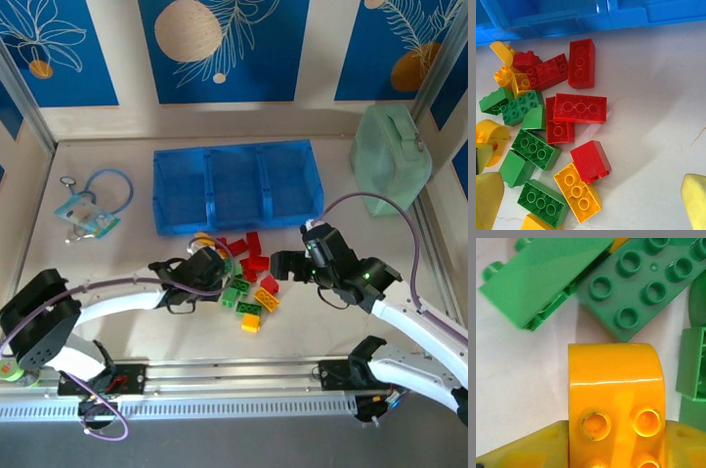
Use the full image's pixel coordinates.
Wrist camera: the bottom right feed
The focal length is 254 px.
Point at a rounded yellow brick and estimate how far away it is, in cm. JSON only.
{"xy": [615, 380], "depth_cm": 7.7}
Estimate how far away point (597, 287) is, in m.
0.10
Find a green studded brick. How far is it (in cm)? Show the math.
Location: (651, 271)
Opposite edges: (626, 242), (675, 296)
Span in the image = sqrt((675 - 626)^2 + (296 - 242)^2) = 73 px
True span: about 3.0 cm
Distance = focal length * true span / span in the image = 254 * 3.0 / 73 = 10.4 cm
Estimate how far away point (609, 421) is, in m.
0.07
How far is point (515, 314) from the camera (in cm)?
8.5
